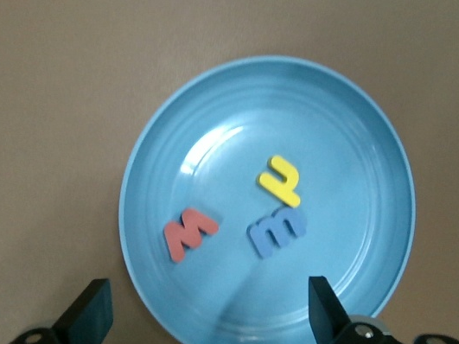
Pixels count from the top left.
To list the red letter at column 189, row 235 after the yellow letter at column 278, row 184 when naming things across the image from one edge to the other, which edge, right or left, do you begin at?
Answer:
right
When pixel columns are numbered from the left, which object has the smaller column index, the yellow letter at column 278, row 184 or the red letter at column 189, row 235?
Answer:
the red letter
If a hand at the photo's centre retreats from the blue plate at column 343, row 149, does it go right or left?
Answer:
left
With pixel x increasing to the right, is the image centre's x minus the blue plate at column 343, row 149's x-coordinate positive or negative?
Answer:
negative
